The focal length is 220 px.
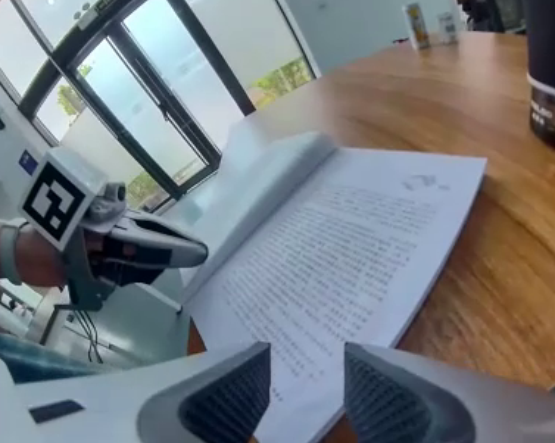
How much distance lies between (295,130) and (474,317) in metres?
0.439

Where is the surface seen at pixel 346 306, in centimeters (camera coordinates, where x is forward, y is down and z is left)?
(13.3, 5.6, -4.5)

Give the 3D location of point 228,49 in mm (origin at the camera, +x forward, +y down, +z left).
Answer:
(2371, -2111, 630)

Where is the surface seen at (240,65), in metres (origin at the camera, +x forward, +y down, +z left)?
(2.506, -1.957, 0.491)

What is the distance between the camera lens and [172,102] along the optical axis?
102.78 inches

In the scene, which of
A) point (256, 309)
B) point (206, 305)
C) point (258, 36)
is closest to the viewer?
point (256, 309)

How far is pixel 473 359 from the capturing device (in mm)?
78

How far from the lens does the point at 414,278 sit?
120 millimetres

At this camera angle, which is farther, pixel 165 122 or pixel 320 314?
pixel 165 122

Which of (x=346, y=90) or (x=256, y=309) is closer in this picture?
(x=256, y=309)

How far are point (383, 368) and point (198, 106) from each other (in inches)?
128.54

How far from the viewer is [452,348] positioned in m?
0.088

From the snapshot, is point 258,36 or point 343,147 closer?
point 343,147

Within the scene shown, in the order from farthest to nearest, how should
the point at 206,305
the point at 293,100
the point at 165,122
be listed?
the point at 165,122 > the point at 293,100 > the point at 206,305

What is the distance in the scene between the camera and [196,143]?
9.760ft

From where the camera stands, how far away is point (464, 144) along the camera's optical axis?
182mm

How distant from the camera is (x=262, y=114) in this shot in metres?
0.740

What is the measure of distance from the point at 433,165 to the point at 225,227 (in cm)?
23.3

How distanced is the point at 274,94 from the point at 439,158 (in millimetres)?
3088

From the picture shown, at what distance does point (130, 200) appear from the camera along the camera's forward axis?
10.700 ft

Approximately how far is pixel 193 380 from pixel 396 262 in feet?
0.436

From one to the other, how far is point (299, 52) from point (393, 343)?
329.1 cm

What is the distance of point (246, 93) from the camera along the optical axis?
271.5 centimetres
